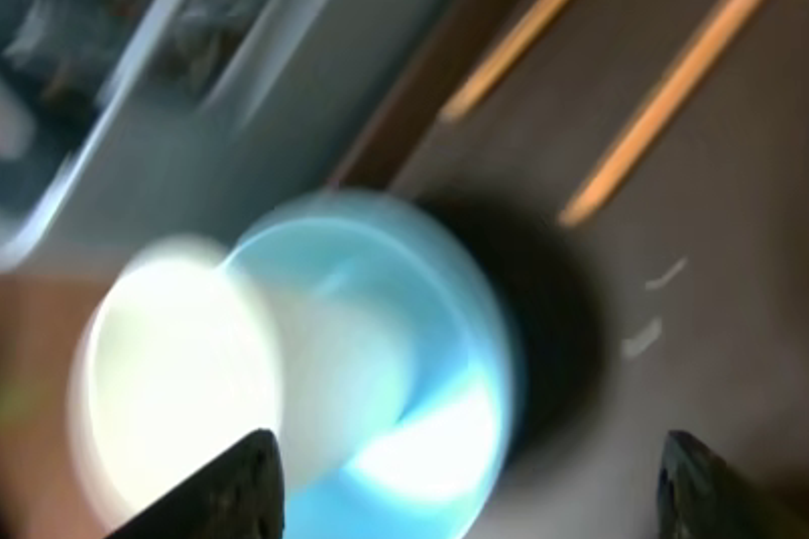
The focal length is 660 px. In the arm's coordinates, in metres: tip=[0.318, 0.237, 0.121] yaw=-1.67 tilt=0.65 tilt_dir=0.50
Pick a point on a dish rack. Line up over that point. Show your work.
Dish rack: at (116, 136)
Spot straight below the gripper: (621, 390)
Offset right in the image ≈ -0.122 m
Offset up in the image ≈ 0.074 m
Image right, in the arm's axes = (cos(yaw), sin(yaw)) = (cos(-1.67), sin(-1.67)) = (-0.099, -0.995)
Image up, in the arm's axes = (-sin(yaw), cos(yaw)) = (0.995, -0.099)
Move = offset right × image right + offset up × image up = -0.122 × (-0.099, -0.995) + 0.074 × (0.995, -0.099) = (0.086, 0.114) m
Target = tip + move = (0.318, 0.237) + (0.086, 0.114) = (0.404, 0.351) m
Length of the move = √(0.086² + 0.114²) = 0.143 m
Lined up to begin with (within 0.02 m)? 0.143 ≥ 0.02, so no
